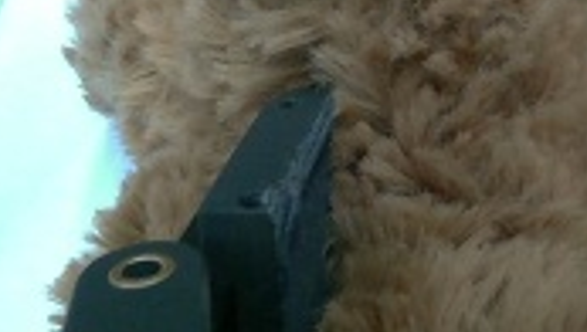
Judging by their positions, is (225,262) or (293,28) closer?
(225,262)

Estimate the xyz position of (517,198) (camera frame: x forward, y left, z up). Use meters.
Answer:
(0.093, -0.029, -0.004)

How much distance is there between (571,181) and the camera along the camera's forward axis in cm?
9.1

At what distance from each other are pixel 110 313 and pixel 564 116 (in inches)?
2.37

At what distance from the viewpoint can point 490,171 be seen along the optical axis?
95 mm

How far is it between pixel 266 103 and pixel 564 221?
0.04 meters

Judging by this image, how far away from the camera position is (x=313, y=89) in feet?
0.36

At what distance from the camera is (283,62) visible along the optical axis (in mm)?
115

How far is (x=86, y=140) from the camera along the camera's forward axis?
0.23 meters

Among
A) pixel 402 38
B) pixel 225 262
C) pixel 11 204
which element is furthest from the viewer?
pixel 11 204

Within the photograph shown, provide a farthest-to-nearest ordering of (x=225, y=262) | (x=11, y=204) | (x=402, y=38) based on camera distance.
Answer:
(x=11, y=204) > (x=402, y=38) > (x=225, y=262)

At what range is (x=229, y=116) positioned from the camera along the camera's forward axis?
12.1cm

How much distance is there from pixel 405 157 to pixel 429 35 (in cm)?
1.7

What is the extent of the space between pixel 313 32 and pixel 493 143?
0.03 m

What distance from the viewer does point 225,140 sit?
0.397 feet

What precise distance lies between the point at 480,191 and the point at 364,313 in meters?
0.02

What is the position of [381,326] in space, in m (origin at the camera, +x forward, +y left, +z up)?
(0.093, -0.011, -0.020)

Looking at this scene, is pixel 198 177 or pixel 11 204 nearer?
pixel 198 177

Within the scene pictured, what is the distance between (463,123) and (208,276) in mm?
43

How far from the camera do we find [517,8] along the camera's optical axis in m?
0.10

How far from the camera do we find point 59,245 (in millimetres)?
224

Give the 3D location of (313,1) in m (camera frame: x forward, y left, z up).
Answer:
(0.110, -0.003, 0.024)
